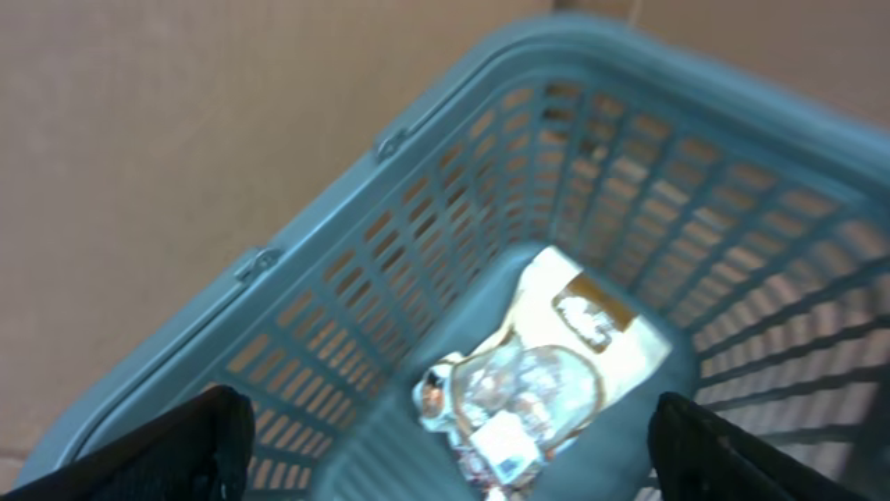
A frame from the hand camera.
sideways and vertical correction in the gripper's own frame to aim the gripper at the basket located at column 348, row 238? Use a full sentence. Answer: It's 60 mm to the left and 43 mm down in the gripper's frame.
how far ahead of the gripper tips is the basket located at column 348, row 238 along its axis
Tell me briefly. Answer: About 183 mm along the axis.
